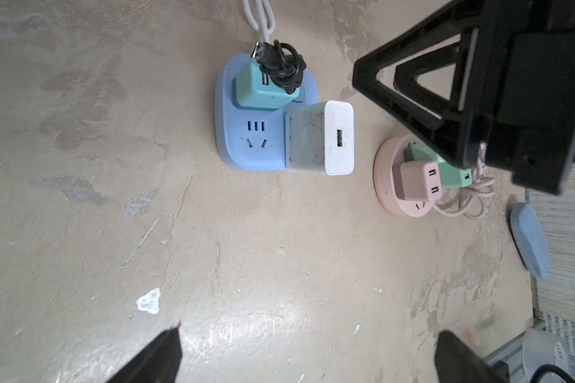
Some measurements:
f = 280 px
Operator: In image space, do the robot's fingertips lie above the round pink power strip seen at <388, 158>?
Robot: No.
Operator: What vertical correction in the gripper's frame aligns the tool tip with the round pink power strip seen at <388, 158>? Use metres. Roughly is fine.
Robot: Down: 0.08 metres.
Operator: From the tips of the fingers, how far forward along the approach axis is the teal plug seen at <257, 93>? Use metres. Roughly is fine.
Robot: Around 0.14 metres.
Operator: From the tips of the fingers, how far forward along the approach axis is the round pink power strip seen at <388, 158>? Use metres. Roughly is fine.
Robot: Around 0.25 metres.
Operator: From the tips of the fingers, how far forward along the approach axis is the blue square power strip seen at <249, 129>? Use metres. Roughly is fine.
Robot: Around 0.15 metres.
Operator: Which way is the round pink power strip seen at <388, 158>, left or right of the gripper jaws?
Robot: Right.
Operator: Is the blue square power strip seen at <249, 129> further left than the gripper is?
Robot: Yes.
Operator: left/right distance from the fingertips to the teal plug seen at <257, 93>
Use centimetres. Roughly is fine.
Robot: Left: 4 centimetres.
